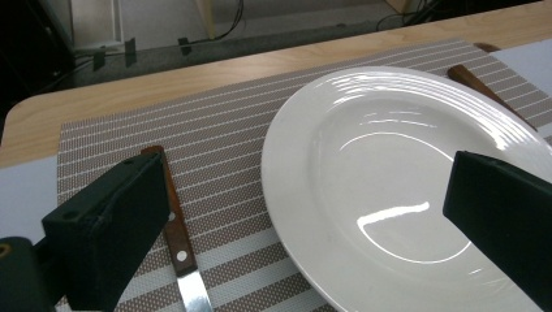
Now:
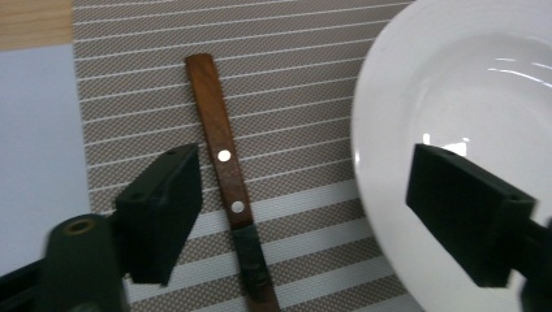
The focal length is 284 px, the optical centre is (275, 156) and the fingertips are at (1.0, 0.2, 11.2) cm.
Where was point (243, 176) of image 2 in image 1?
[189, 233]
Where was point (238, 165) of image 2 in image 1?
[184, 224]
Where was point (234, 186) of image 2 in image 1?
[179, 239]
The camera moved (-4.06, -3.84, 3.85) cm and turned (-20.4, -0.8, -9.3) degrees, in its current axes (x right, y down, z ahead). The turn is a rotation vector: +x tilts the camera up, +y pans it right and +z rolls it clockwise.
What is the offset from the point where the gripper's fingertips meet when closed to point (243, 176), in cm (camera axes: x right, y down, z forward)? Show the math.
In image 1: (189, 233)
Lens distortion: small
Corrected for the turn = (189, 233) rotated by (20.4, 0.8, 9.3) degrees = (192, 116)
Disparity in y = 116 - 176 = -60 px
Pixels from centre = 116 - 156 = -40 px
Depth = (focal length · move down - pixels from centre · move ahead) / disparity = (284 · (-3.84) - (-40) · 3.85) / (-60) = (-1090.56 - (-154)) / (-60) = -936.56 / (-60) = 15.6 cm
Right of the camera = (x - centre x) · depth / focal length = (243 - 275) · 15.6 / 284 = -1.8 cm
Down from the camera = (y - centre y) · depth / focal length = (176 - 156) · 15.6 / 284 = 1.1 cm
From the fingertips = (right, down, depth) - fingertips = (-1.8, 1.1, 15.6) - (1.0, 0.2, 11.2) = (-2.8, 0.9, 4.4) cm
Between the fingers? no
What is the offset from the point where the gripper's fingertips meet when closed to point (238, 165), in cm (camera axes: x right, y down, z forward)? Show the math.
In image 1: (184, 224)
Lens distortion: small
Corrected for the turn = (184, 224) rotated by (20.4, 0.8, 9.3) degrees = (188, 107)
Disparity in y = 107 - 165 = -58 px
Pixels from centre = 107 - 156 = -49 px
Depth = (focal length · move down - pixels from centre · move ahead) / disparity = (284 · (-3.84) - (-49) · 3.85) / (-58) = (-1090.56 - (-188.65)) / (-58) = -901.91 / (-58) = 15.6 cm
Right of the camera = (x - centre x) · depth / focal length = (238 - 275) · 15.6 / 284 = -2.0 cm
Down from the camera = (y - centre y) · depth / focal length = (165 - 156) · 15.6 / 284 = 0.5 cm
From the fingertips = (right, down, depth) - fingertips = (-2.0, 0.5, 15.6) - (1.0, 0.2, 11.2) = (-3.0, 0.3, 4.4) cm
Between the fingers? no
